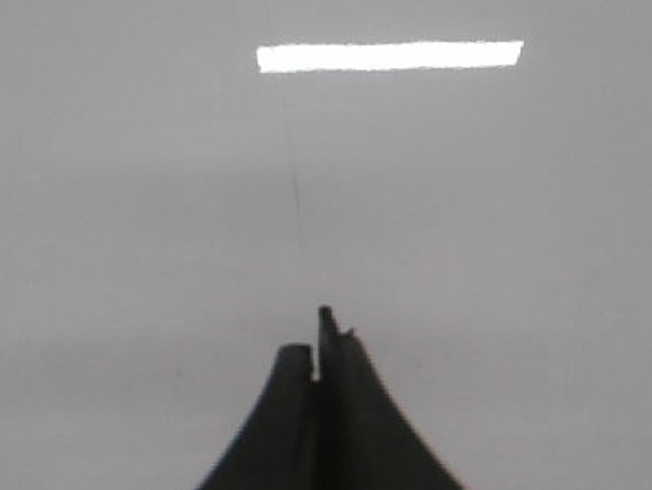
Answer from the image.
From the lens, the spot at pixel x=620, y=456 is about 0.333 meters away.
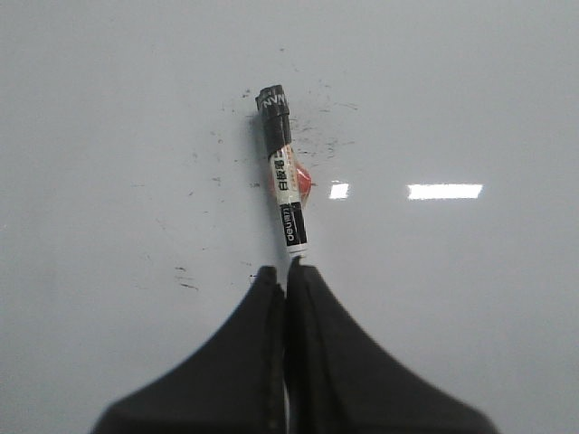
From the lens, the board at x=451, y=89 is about 0.320 meters away.
